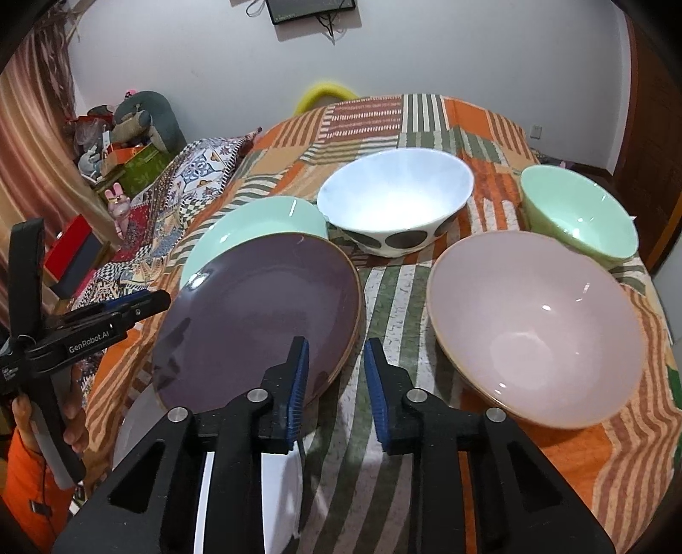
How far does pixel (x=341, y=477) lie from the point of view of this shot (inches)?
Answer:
5.1 inches
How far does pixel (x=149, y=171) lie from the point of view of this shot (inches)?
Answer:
43.8 inches
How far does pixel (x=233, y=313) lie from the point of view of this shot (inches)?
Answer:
8.0 inches
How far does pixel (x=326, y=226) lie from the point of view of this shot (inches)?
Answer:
10.4 inches
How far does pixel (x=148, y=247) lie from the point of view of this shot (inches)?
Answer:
24.2 inches
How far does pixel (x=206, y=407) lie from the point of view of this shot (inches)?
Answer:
6.0 inches
